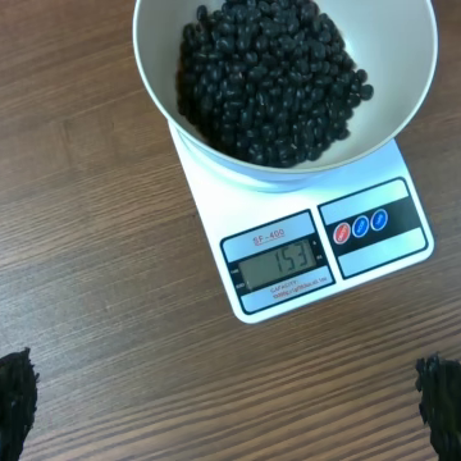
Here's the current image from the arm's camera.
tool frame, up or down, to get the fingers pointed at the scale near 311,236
down
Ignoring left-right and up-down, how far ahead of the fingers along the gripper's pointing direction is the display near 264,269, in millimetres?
~176 mm
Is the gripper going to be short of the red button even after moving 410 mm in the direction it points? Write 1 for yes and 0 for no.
0
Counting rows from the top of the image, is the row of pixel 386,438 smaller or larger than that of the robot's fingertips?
larger
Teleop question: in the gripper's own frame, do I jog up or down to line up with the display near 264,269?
down
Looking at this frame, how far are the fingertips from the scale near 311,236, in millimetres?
~205 mm
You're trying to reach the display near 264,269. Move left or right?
right
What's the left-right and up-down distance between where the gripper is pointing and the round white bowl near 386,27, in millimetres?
right by 95 mm, then up by 73 mm
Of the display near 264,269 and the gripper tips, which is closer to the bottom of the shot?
the gripper tips
